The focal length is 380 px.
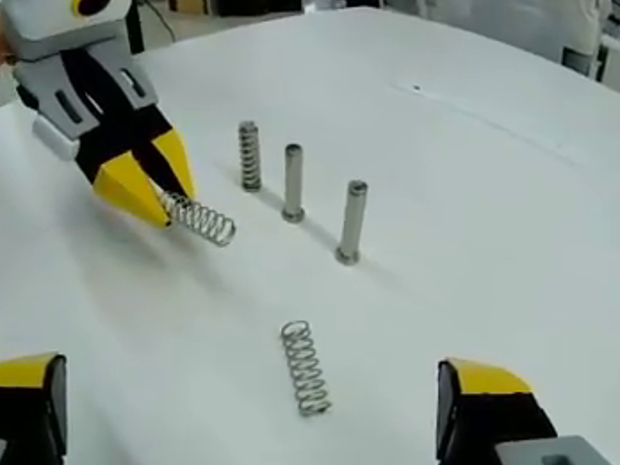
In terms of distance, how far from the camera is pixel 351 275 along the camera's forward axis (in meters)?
0.246

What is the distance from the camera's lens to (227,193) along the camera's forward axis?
0.303 metres

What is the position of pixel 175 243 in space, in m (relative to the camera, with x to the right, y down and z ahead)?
(-0.095, 0.008, 0.256)

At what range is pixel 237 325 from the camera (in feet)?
0.695

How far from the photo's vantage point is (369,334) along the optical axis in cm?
21.3

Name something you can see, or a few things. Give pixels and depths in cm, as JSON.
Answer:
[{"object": "loose spring", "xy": [305, 364], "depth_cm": 19.3}]

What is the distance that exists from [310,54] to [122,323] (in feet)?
1.839

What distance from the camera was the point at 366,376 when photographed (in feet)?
0.633

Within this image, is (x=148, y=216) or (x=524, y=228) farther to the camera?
(x=524, y=228)

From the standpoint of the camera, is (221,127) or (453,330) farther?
(221,127)

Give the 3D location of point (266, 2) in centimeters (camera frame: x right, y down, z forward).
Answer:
(-46.1, -292.2, 416.1)

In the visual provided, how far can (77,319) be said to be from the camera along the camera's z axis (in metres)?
0.199

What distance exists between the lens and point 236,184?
12.29 inches

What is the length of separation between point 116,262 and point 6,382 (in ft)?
0.572

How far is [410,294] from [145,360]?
16.5 centimetres

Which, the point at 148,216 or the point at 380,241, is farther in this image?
the point at 380,241

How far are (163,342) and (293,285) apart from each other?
3.43 inches

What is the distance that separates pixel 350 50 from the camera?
64.3cm
